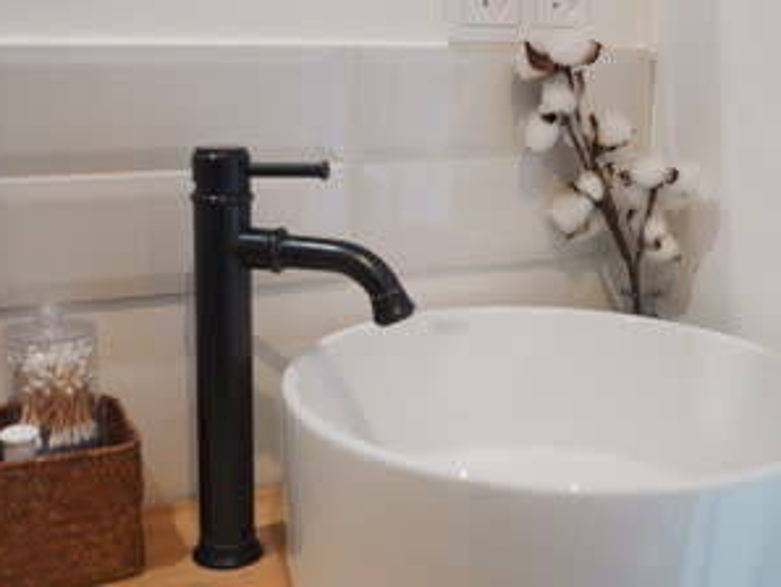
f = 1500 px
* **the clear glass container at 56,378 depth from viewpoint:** 110.7 centimeters.
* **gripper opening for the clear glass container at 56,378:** 6.2 centimeters.
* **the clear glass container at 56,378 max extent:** 10.7 centimeters.
